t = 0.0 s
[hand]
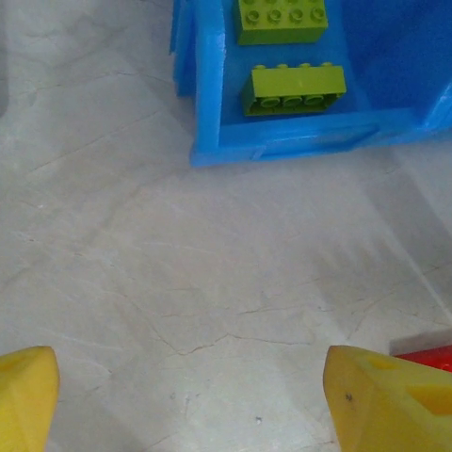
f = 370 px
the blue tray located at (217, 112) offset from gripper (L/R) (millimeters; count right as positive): +15
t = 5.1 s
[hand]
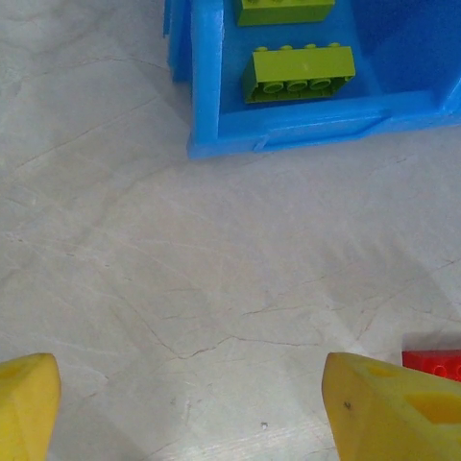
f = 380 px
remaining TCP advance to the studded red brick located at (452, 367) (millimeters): 107
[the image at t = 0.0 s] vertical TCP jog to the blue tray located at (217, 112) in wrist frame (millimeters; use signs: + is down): -42
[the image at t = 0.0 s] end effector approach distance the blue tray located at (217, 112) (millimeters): 128
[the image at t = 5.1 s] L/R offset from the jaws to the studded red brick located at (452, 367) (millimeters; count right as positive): +168
